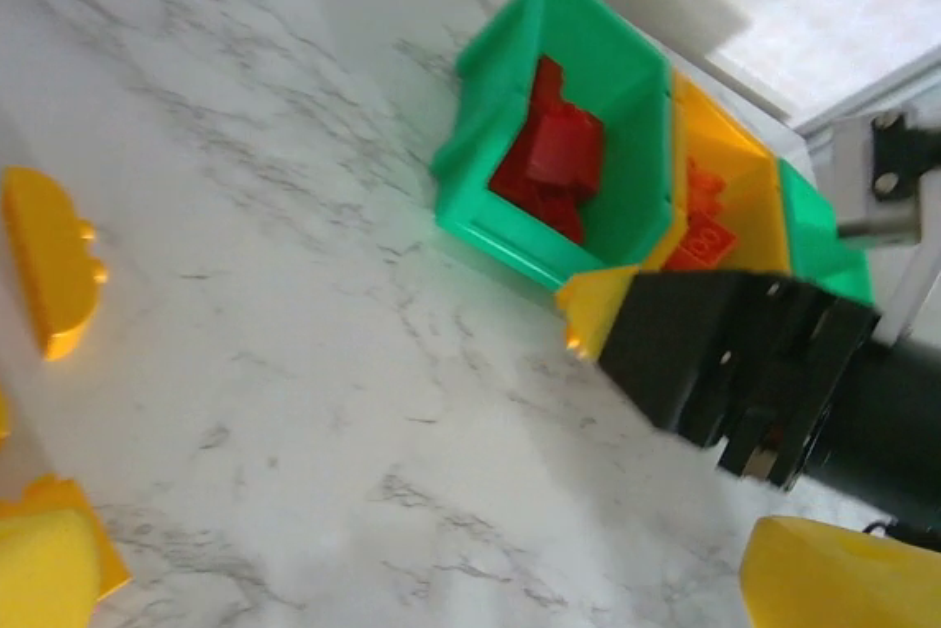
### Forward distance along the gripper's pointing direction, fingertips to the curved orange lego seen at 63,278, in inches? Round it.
5

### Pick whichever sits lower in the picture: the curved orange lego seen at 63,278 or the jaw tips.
the jaw tips

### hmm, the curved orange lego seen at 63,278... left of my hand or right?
left

